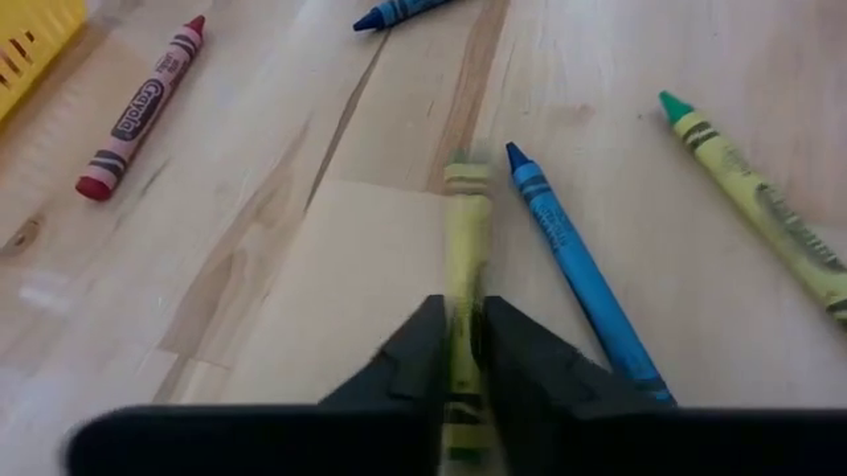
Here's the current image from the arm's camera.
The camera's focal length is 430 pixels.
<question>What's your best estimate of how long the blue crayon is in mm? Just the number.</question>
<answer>73</answer>
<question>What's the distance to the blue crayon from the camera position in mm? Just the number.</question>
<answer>103</answer>
